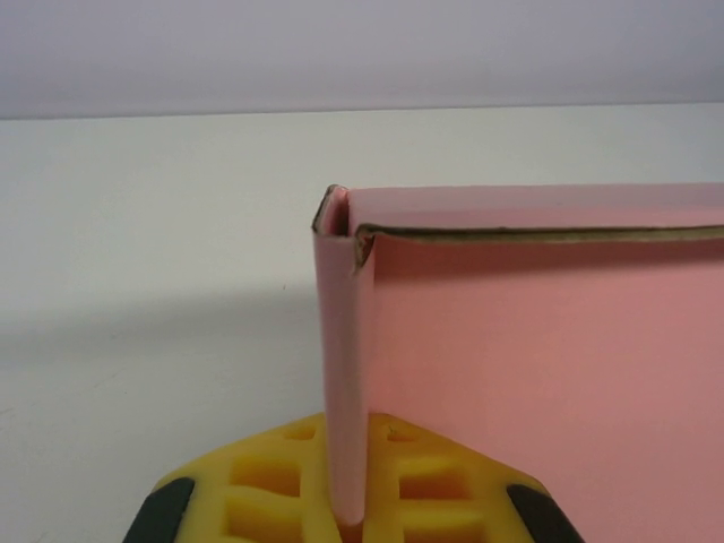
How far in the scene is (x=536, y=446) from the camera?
0.405 feet

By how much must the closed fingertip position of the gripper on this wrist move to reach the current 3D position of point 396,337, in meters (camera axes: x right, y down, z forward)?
(0.008, -0.018, 0.019)

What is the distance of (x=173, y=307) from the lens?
0.929 feet

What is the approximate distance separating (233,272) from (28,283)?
13.1 cm

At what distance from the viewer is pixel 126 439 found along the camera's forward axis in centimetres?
22.2

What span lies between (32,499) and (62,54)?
419 mm

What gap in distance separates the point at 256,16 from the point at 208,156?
6.28 inches

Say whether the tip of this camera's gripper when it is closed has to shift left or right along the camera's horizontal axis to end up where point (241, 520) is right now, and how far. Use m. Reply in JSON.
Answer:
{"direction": "left", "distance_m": 0.017}

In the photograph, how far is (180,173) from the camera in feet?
1.27

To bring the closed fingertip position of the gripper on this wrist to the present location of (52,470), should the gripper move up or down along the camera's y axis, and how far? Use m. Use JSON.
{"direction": "down", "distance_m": 0.060}

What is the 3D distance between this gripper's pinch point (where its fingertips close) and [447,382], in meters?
0.03

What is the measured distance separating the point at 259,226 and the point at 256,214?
0.054ft

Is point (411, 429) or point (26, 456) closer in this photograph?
point (411, 429)

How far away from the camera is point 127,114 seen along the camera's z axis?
48.3 cm

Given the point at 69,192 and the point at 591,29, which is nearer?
the point at 69,192

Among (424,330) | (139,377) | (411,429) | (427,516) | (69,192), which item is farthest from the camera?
(69,192)

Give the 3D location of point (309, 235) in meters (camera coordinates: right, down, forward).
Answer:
(-0.037, -0.027, 0.341)

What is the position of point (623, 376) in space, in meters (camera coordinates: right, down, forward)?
(0.073, 0.029, 0.121)

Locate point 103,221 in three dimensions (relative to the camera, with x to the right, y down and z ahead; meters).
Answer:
(-0.195, -0.038, 0.336)

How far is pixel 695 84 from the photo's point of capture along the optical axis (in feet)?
1.93

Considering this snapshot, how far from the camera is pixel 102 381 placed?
0.24 meters

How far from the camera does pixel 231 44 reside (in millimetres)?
457

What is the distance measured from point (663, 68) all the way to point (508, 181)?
0.34 meters

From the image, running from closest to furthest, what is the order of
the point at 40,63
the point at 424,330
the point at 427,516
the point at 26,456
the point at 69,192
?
the point at 427,516, the point at 424,330, the point at 26,456, the point at 69,192, the point at 40,63

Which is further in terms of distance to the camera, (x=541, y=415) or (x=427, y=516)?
(x=541, y=415)

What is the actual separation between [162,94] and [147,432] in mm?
386

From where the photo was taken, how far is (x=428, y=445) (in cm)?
7.6
